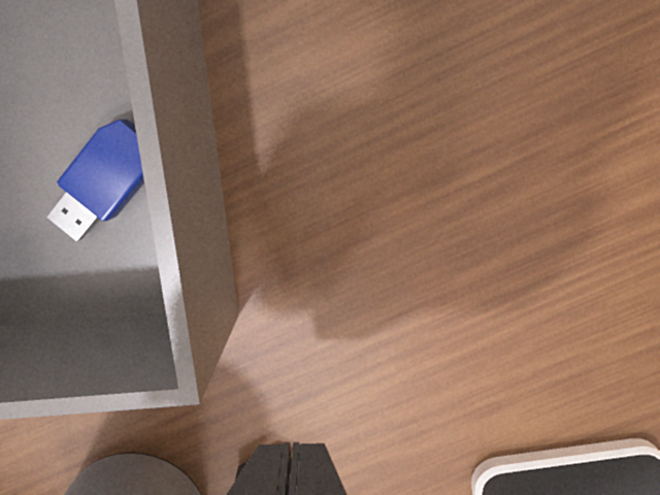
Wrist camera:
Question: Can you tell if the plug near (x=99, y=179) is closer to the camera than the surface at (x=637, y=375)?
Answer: yes

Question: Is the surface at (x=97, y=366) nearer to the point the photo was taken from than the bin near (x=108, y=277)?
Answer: yes

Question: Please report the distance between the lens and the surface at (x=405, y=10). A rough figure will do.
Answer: 16cm

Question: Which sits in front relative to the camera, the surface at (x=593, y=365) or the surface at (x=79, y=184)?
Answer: the surface at (x=79, y=184)

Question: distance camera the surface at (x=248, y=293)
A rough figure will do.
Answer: 18cm

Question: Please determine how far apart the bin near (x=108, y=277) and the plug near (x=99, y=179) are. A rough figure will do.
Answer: 4cm

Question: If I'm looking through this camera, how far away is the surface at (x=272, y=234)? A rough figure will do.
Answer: 18cm

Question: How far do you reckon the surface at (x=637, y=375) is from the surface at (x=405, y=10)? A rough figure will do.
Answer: 15cm

